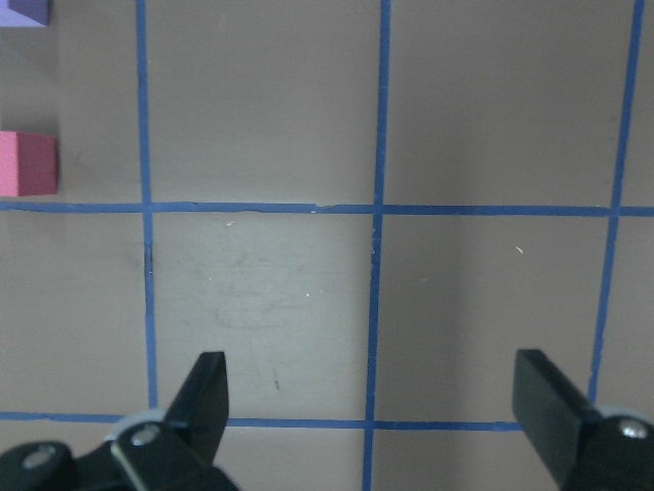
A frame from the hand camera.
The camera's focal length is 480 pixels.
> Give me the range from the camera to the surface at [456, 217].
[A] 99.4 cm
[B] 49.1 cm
[B]
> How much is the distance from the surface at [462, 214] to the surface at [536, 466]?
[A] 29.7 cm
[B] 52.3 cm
[A]
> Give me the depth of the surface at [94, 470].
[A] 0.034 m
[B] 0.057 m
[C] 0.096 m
[C]
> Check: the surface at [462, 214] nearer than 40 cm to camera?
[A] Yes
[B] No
[B]
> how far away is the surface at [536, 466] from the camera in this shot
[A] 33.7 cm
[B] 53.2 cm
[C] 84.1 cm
[B]
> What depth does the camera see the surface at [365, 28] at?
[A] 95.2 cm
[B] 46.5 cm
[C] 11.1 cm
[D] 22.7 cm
[B]
